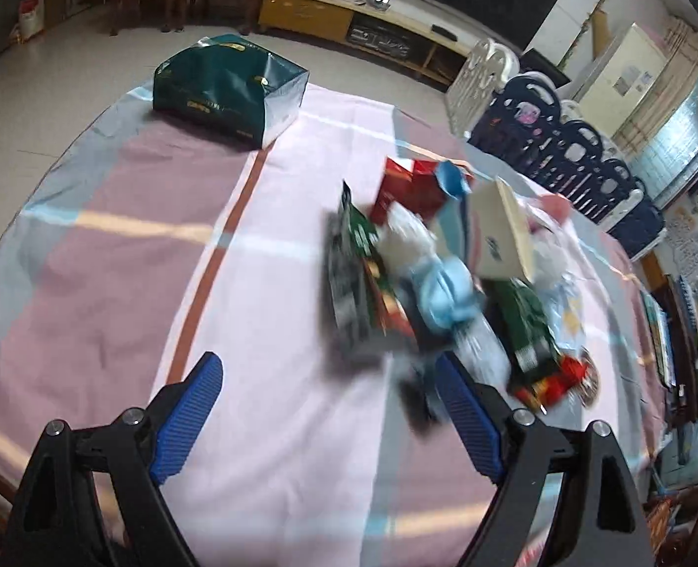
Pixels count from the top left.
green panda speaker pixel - no green panda speaker in view
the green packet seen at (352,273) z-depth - 20 centimeters
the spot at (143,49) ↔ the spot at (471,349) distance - 228 centimeters
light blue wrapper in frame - yes
